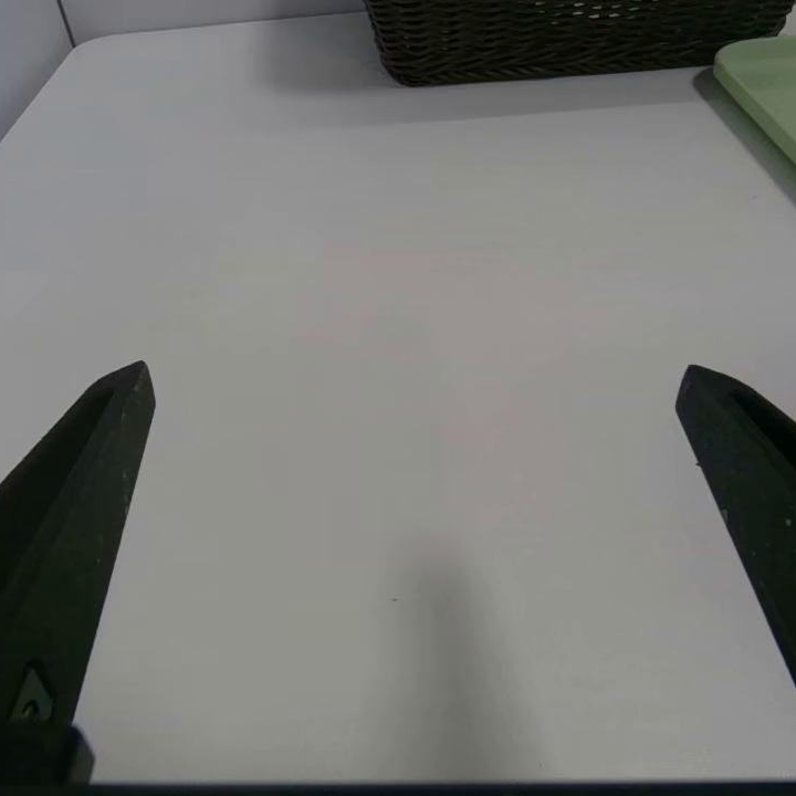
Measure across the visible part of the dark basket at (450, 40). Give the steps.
Physical size ~ 21.1 cm
Opposite edges: (376, 43), (730, 43)
Size in pixels = 730 - 376 = 354 px
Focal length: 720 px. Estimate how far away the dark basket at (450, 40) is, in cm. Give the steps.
Distance = focal length * physical size / size in pixels = 720 * 21.1 / 354 = 42.9 cm
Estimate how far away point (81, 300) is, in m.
0.316
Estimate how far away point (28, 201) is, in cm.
38.8
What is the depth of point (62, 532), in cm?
8.2
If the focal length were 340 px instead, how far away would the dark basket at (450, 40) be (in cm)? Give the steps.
Distance = focal length * physical size / size in pixels = 340 * 21.1 / 354 = 20.3 cm
